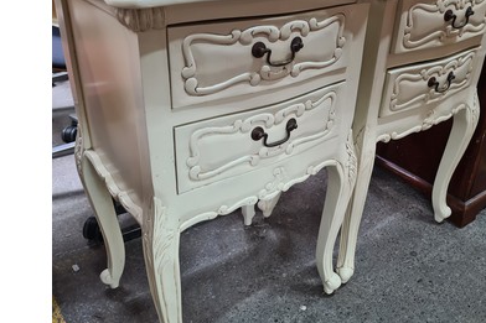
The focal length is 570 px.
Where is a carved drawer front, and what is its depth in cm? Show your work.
Location: (260, 55)
Endpoints: (171, 69), (360, 30)
Size in the image = √((360 - 171)² + (69 - 30)²) = 193 px
Real size ≈ 29.1 cm
Depth = focal length · real size / size in the image = 570 · 29.1 / 193 = 85.9 cm
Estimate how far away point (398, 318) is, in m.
1.27
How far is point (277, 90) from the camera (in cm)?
92.3
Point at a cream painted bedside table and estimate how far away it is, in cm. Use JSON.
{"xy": [208, 98], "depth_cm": 84.8}
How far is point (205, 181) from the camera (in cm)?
91.6
